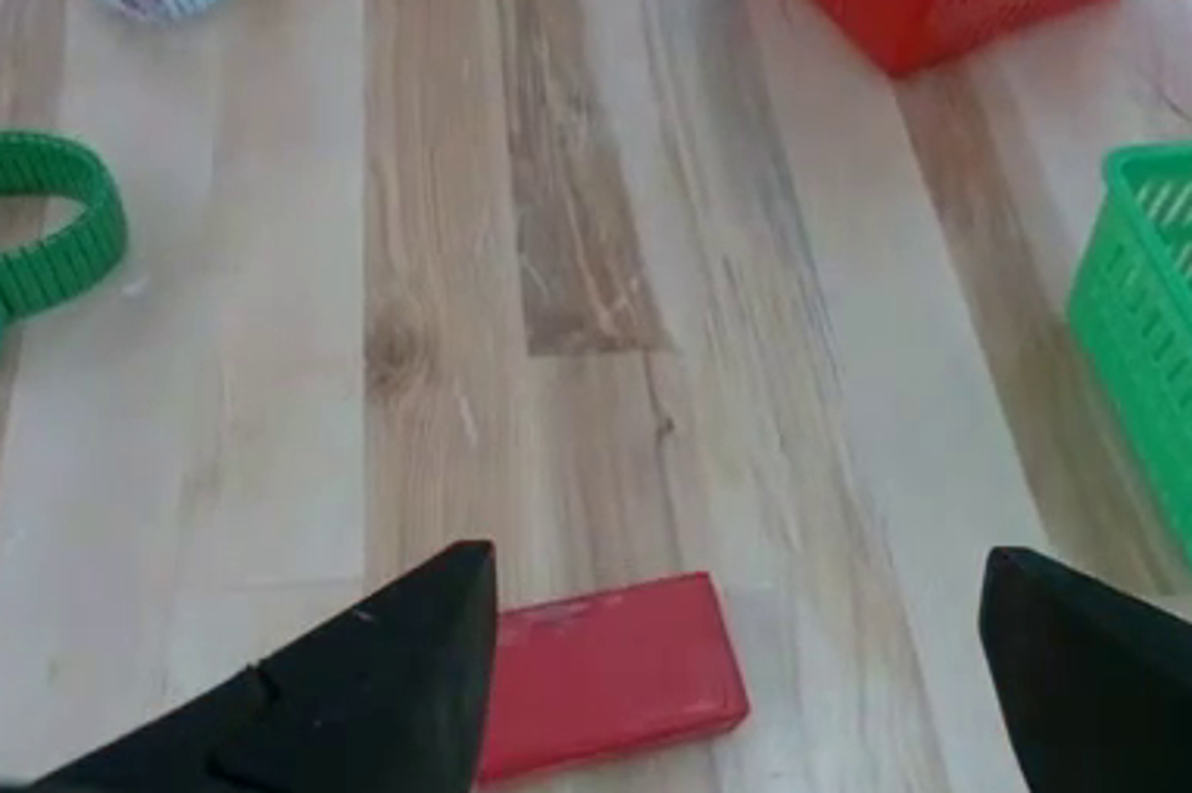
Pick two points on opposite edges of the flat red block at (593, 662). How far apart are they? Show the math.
Physical span ≈ 3.5 cm
Endpoints: (578, 598), (615, 756)
Span in the image = √((615 - 578)² + (756 - 598)²) = 162 px
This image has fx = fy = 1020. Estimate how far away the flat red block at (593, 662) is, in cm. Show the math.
Depth = focal length × physical span / span in the image = 1020 × 3.5 / 162 = 22.0 cm
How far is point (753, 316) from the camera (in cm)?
29.3
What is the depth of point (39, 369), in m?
0.260
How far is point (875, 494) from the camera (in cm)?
27.0
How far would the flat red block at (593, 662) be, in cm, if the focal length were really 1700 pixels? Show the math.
Depth = focal length × physical span / span in the image = 1700 × 3.5 / 162 = 36.7 cm
